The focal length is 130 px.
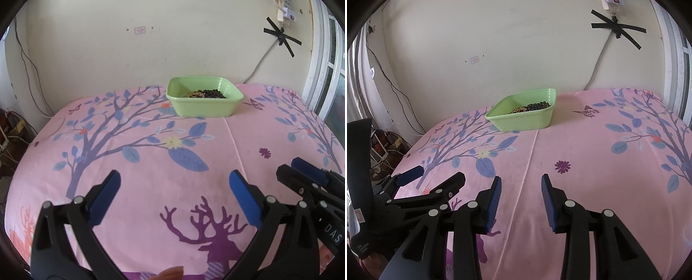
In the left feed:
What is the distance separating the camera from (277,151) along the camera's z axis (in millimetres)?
200

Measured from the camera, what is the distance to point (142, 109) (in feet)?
1.088

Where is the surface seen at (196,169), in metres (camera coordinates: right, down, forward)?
(0.033, 0.049, 0.194)

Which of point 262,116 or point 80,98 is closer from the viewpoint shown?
point 262,116

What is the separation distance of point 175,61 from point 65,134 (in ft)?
1.311

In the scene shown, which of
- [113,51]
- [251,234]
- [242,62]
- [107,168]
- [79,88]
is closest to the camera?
[251,234]

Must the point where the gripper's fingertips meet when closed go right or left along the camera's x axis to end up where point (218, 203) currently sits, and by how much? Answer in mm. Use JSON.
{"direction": "right", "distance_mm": 57}

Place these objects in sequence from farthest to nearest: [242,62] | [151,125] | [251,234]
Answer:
[242,62] → [151,125] → [251,234]

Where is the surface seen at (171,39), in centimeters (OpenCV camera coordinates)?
(-0.8, -29.6, 32.4)

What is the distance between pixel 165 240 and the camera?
0.120 meters

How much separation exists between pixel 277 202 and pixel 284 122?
12.72 inches

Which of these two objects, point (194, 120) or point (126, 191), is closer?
point (126, 191)

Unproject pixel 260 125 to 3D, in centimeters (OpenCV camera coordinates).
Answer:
(20.1, -2.7, 26.1)

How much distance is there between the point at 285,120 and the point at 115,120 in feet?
1.485

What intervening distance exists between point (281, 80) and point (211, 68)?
32.9 centimetres

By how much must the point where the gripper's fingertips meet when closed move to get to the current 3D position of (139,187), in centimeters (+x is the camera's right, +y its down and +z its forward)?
(-5.0, 3.8, 4.5)

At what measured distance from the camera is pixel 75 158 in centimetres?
21.6

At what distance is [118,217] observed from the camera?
0.463 ft

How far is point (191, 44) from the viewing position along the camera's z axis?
1.105 ft

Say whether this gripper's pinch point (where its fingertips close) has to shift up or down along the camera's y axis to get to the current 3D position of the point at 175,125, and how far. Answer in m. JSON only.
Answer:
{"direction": "up", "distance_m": 0.058}

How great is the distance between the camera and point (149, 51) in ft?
1.146

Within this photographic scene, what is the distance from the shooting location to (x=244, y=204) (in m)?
0.076

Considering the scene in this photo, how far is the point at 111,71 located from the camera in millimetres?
385

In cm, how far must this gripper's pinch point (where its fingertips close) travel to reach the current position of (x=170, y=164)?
7.3

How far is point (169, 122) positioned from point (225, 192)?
0.599ft

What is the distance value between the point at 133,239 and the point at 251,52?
22.19 inches

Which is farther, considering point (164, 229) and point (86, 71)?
point (86, 71)
